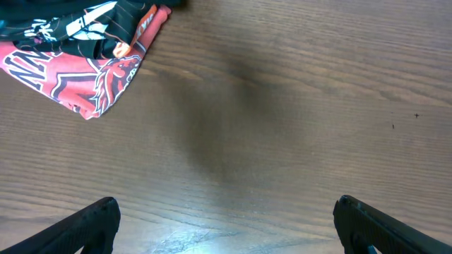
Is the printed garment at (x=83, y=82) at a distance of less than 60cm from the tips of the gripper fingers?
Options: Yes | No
Yes
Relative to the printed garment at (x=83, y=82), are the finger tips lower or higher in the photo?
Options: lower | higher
lower
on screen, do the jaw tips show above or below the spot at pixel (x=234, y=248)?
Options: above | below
above
